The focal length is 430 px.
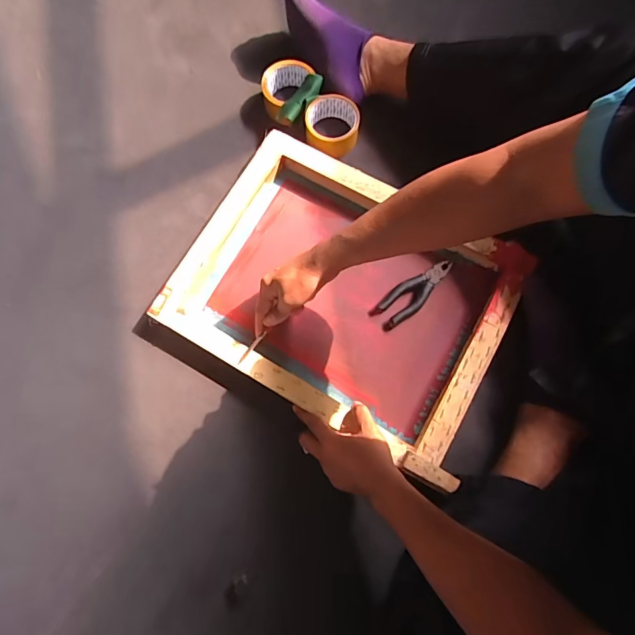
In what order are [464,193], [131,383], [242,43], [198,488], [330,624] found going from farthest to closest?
[242,43] → [131,383] → [198,488] → [330,624] → [464,193]

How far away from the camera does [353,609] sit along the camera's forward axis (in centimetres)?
56.6

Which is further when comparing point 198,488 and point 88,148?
point 88,148

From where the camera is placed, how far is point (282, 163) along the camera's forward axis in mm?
692

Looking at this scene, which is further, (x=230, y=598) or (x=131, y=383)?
(x=131, y=383)

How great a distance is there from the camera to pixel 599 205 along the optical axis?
0.365 m

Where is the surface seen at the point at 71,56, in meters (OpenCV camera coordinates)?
(-0.459, -0.487, 0.794)

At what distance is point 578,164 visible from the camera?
0.358 m

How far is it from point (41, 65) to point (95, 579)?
2.946ft

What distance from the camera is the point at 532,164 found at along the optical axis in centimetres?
39.1

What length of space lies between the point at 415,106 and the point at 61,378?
722 millimetres

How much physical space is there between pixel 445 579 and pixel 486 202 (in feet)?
1.249

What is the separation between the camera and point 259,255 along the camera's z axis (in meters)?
0.707

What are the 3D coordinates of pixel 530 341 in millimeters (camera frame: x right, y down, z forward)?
(309, 35, 624)

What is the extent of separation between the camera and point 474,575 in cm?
42.1

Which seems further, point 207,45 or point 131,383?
point 207,45

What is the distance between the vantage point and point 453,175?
43.8 centimetres

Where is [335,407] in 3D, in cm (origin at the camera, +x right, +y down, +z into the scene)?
(2.5, 12.5, 59.8)

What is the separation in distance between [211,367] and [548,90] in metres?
0.596

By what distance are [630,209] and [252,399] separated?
1.679 feet

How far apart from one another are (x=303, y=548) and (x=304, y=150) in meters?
0.603

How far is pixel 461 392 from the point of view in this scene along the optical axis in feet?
1.972

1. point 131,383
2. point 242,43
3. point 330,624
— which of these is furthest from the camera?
point 242,43
